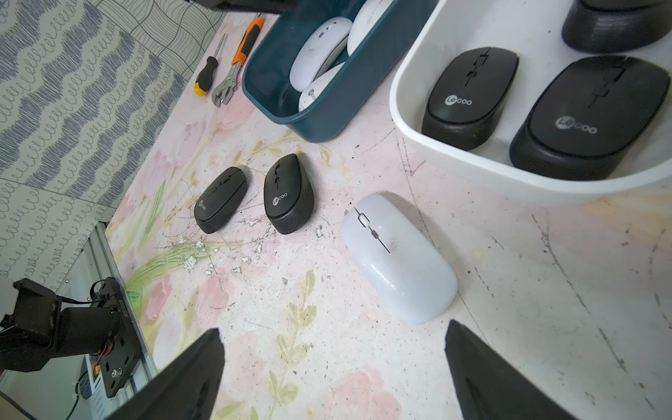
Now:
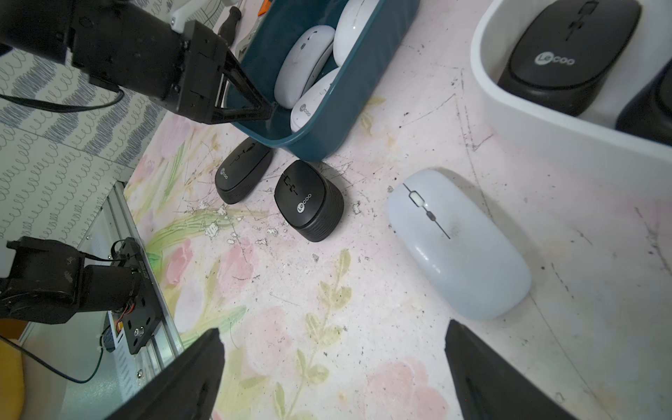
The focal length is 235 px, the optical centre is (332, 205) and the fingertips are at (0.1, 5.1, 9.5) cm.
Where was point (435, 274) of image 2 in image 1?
[381, 285]
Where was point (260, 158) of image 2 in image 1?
[236, 188]
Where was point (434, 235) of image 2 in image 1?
[378, 251]
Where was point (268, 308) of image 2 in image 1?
[242, 334]
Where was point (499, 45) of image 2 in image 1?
[419, 90]
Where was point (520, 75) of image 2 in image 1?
[436, 114]
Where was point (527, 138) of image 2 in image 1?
[443, 164]
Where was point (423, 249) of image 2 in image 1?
[370, 263]
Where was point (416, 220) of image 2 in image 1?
[365, 238]
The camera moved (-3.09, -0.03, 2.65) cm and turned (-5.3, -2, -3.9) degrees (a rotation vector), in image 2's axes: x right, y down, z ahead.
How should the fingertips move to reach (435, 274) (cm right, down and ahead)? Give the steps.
Match in image 1: (381, 285)
Lens distortion: small
With the camera's turn undone = (381, 285) rotated by (5.3, 2, 3.9) degrees = (383, 265)
Disparity in x = 383 - 435 = -52 px
Pixels from centre = 383 - 332 = 51 px
Depth = (focal length * move right - pixels from centre * move ahead) / disparity = (235 * (-3.09) - 51 * 2.65) / (-52) = (-726.15 - 135.15) / (-52) = -861.3 / (-52) = 16.6 cm
Right of the camera ≈ 7.3 cm
Down from the camera ≈ 4.6 cm
Offset = (right, down, depth) - fingertips = (7.3, 4.6, 16.6) - (0.1, 5.1, 9.5) = (7.2, -0.5, 7.1) cm
If I closed now, would that point be between the fingertips? no
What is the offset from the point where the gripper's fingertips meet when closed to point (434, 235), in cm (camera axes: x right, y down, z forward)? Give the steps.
Match in image 1: (378, 251)
Lens distortion: small
With the camera's turn undone = (378, 251) rotated by (5.3, 2, 3.9) degrees = (383, 232)
Disparity in x = 383 - 434 = -51 px
Pixels from centre = 383 - 332 = 51 px
Depth = (focal length * move right - pixels from centre * move ahead) / disparity = (235 * (-3.09) - 51 * 2.65) / (-51) = (-726.15 - 135.15) / (-51) = -861.3 / (-51) = 16.9 cm
Right of the camera ≈ 7.4 cm
Down from the camera ≈ 2.0 cm
Offset = (right, down, depth) - fingertips = (7.4, 2.0, 16.9) - (0.1, 5.1, 9.5) = (7.3, -3.1, 7.4) cm
If I closed now, would that point be between the fingertips? no
